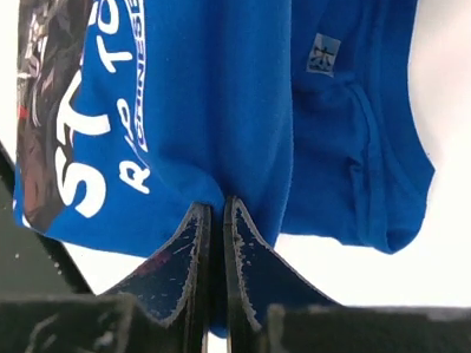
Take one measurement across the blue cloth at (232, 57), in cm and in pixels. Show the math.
Actual span ~ 21.5 cm
Edges: (19, 57), (407, 57)
Apparent span = 407 - 19 = 388 px
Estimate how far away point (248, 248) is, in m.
0.100
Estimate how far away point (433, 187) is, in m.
0.275
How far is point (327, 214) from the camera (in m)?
0.272
